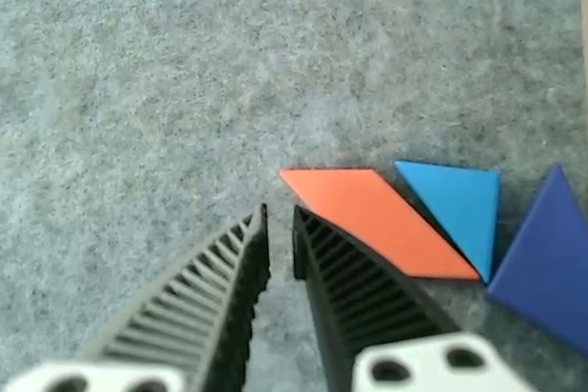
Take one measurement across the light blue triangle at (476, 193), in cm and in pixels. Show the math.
Physical size ≈ 2.4 cm
Edges: (439, 223), (500, 175)
Apparent size = sqrt((500 - 439)^2 + (223 - 175)^2) = 78 px
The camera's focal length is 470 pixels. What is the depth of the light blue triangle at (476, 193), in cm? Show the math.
Distance from the camera = focal length * physical size / apparent size = 470 * 2.4 / 78 = 14.5 cm
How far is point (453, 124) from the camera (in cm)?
16.7
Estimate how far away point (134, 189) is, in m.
0.186
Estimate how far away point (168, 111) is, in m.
0.195
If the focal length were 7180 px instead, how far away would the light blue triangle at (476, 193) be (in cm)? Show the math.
Distance from the camera = focal length * physical size / apparent size = 7180 * 2.4 / 78 = 220.9 cm
